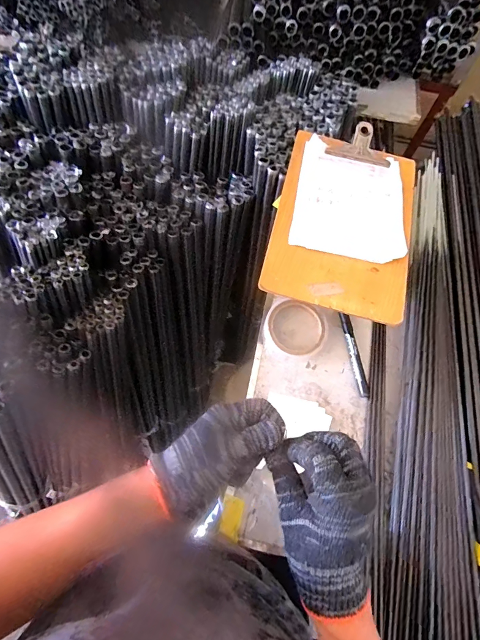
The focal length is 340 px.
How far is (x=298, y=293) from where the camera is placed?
44.4cm

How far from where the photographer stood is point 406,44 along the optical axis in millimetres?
695

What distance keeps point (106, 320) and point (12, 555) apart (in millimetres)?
363

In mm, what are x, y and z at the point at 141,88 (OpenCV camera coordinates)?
(-197, -464, 683)

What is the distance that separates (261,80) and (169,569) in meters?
0.803

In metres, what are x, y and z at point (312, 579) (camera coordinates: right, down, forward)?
(0.057, 0.203, 0.266)

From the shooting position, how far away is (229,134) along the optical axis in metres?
0.671

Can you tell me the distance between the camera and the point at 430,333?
524mm

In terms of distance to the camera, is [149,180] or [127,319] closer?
[127,319]

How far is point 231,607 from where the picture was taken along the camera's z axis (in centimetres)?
28.8

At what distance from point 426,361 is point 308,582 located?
362 mm

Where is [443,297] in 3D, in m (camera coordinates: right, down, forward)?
(0.325, -0.037, 0.544)

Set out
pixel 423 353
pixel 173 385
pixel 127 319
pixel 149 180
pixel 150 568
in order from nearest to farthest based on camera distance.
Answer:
pixel 150 568 → pixel 423 353 → pixel 127 319 → pixel 149 180 → pixel 173 385

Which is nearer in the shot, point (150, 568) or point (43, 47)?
point (150, 568)

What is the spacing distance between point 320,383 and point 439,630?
312 millimetres

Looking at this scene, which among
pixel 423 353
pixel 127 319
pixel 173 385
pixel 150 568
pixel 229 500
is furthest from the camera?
pixel 173 385

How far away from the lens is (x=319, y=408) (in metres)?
0.497

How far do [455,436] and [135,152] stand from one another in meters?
0.765

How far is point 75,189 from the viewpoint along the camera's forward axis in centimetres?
63.6

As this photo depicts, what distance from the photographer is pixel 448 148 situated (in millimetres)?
671

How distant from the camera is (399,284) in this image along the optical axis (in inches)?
17.98

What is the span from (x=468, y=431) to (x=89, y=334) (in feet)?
1.971

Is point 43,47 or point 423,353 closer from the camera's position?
point 423,353
